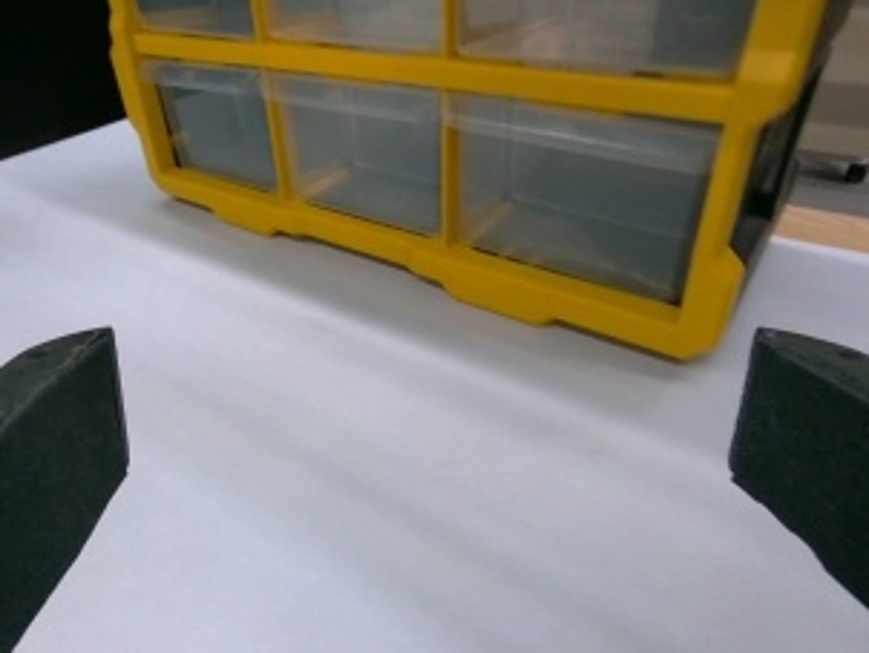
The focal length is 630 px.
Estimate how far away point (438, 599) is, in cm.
19.2
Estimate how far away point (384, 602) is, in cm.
19.3
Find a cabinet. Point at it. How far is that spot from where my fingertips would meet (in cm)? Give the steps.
Where the fingertips would meet: at (419, 355), depth ≈ 11.2 cm
Cabinet: at (453, 136), depth ≈ 29.7 cm
Ahead = object depth - fingertip depth = 29.7 - 11.2 = 18.5 cm
Right of the fingertips ≈ 3.1 cm
Down from the fingertips ≈ -9.0 cm
Total distance = √(ahead² + right² + down²) = √(18.5² + 3.1² + (-9.0)²) = 20.8 cm
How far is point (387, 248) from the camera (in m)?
0.35
